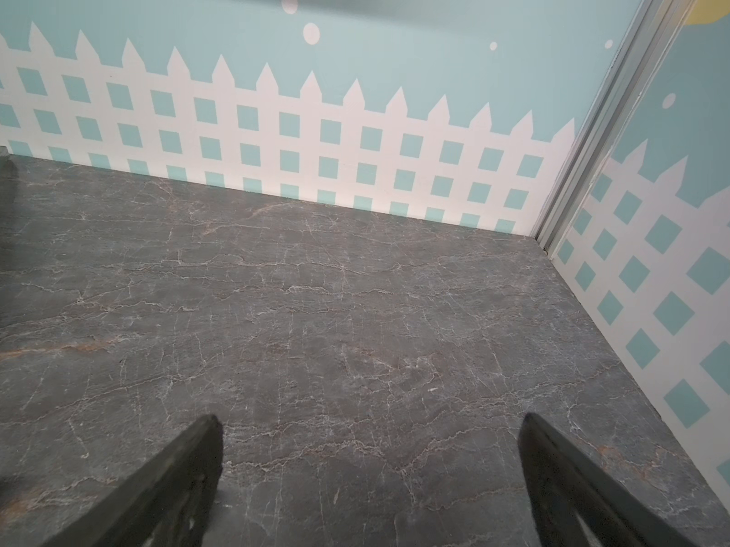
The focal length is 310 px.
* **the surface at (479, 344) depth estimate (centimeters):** 28.9
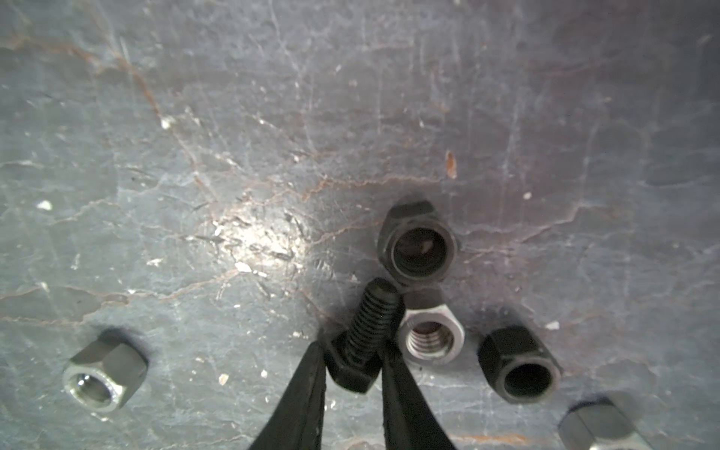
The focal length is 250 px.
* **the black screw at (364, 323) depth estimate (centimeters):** 8.2
